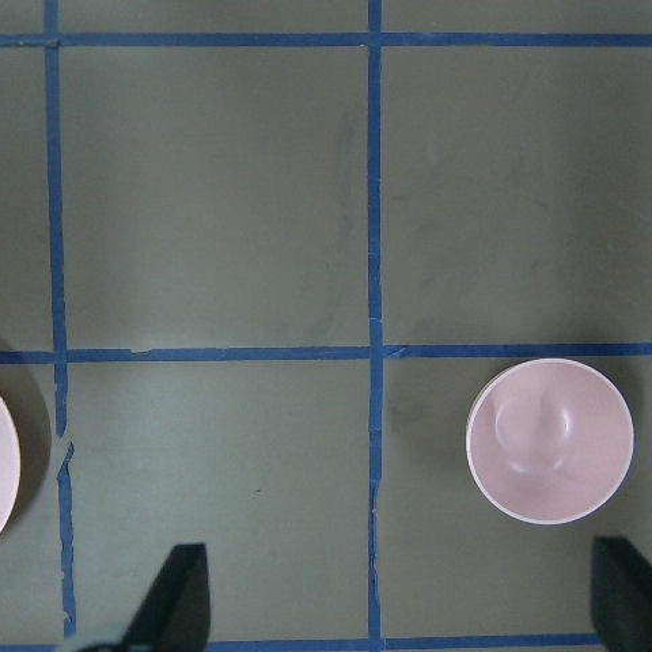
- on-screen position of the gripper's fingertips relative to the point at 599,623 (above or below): above
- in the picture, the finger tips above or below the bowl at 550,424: below
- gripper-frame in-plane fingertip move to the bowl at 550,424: 6 inches right, 2 inches down
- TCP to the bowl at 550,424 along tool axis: 13 inches
